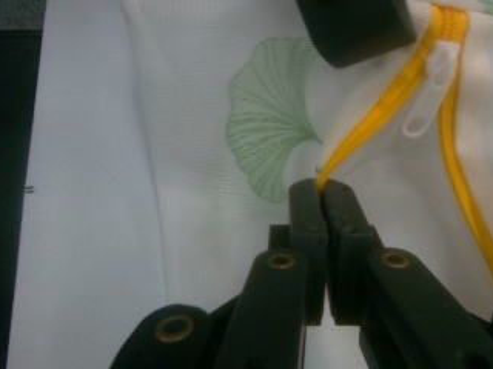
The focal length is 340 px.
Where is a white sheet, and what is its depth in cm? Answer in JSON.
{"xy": [90, 277], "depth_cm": 11.6}
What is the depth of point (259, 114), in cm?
11.8
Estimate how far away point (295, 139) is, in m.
0.115
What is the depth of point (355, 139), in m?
0.103
